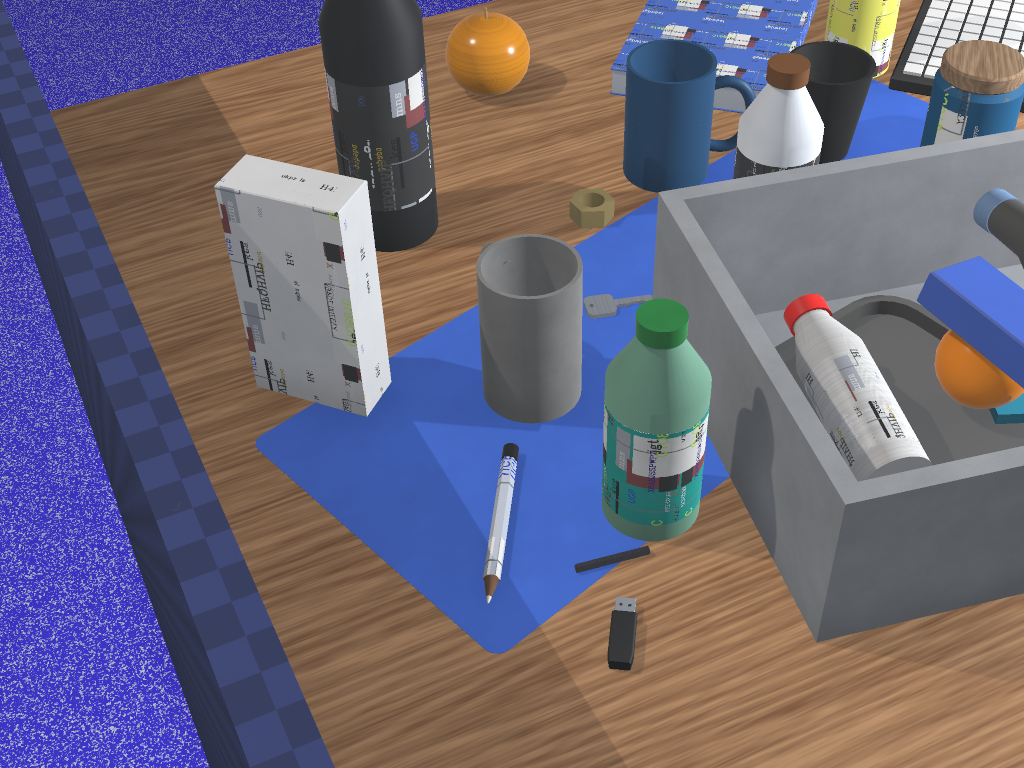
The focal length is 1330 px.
Compute the norm of the vector from the bottle at (x=851, y=394) to the mug at (x=530, y=327). [centimeters] -> 20.7
i need the depth for the key at (x=609, y=304)
[centimeters] -> 101.0
Quick one: depth of the nut at (x=591, y=208) in centimeters? -> 108.1
From where this photo was taken, how far away is the bottle at (x=851, y=394) in centimeters? -> 83.4
Is the spot at (x=590, y=150) more remote from the camera than the spot at (x=750, y=527)? -> yes
